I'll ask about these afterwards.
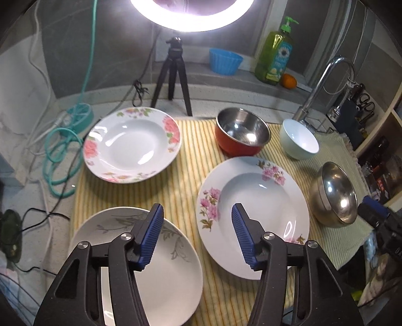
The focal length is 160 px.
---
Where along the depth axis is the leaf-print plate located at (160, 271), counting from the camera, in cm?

About 16.2 centimetres

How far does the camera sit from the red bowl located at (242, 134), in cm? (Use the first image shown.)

About 30.8 centimetres

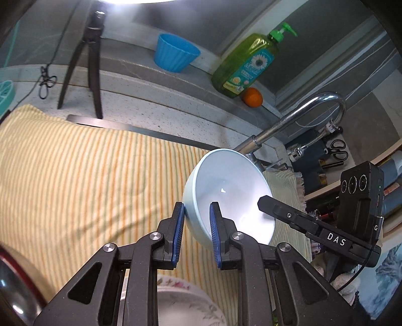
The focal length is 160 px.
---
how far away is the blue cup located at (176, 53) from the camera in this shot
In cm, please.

About 25.3 centimetres

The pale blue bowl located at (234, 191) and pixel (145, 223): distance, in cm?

About 12.4 centimetres

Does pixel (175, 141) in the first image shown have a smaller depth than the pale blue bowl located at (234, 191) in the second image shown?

No

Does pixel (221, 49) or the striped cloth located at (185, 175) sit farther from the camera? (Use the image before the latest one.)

Pixel (221, 49)

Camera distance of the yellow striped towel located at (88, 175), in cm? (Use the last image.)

About 17.3 centimetres

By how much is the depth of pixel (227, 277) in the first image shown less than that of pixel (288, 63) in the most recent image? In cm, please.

25.2 centimetres

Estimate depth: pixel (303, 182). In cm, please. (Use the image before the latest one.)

About 28.3 centimetres

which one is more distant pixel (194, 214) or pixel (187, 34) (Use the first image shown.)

Pixel (187, 34)

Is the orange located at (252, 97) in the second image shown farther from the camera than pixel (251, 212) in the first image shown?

Yes

